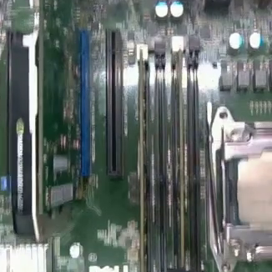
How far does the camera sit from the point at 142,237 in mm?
200

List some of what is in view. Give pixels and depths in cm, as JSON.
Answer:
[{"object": "motherboard", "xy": [67, 120], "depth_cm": 17.5}, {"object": "socket", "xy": [268, 190], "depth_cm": 19.2}, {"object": "thin ram", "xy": [182, 153], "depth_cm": 20.4}]

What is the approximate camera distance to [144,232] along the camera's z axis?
7.92 inches

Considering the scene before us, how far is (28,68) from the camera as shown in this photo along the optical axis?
5.73 inches

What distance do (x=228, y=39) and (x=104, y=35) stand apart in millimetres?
79

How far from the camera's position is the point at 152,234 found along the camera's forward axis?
20.0cm

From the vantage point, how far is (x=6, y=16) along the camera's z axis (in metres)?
0.223

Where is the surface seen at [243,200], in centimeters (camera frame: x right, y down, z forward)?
(6.5, 3.9, 19.3)

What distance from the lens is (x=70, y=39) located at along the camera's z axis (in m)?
0.183

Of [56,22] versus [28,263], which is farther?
[28,263]

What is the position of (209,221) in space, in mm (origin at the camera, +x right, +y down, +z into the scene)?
(46, 53, 198)

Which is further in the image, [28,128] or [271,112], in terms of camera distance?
[271,112]

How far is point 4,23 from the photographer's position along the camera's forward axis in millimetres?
223

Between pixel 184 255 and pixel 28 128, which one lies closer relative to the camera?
pixel 28 128

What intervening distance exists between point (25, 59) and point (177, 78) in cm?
9.6

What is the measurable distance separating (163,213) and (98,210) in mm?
41

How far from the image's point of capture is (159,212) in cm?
20.1

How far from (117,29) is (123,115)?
0.055 m
